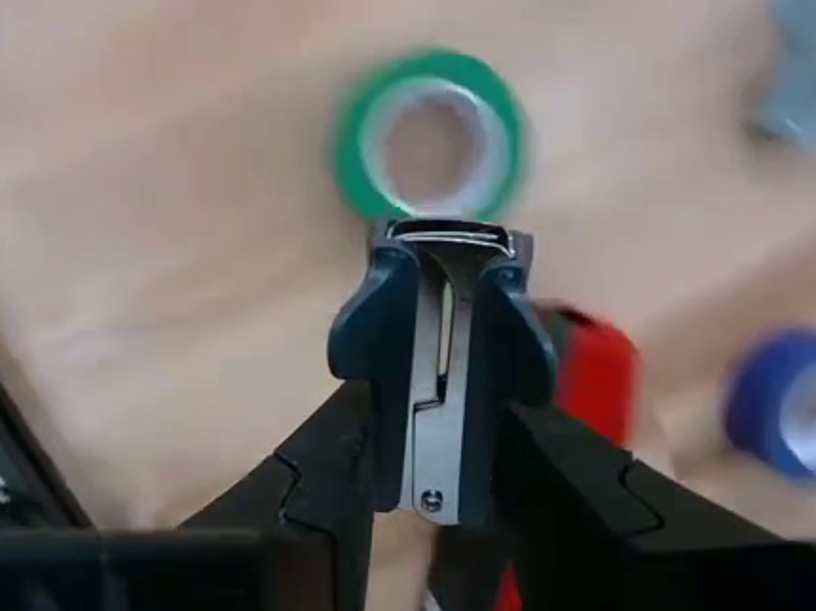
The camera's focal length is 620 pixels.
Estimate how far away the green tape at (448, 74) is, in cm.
19.7
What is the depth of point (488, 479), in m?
0.101
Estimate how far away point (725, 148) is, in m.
0.233
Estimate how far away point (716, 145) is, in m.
0.232
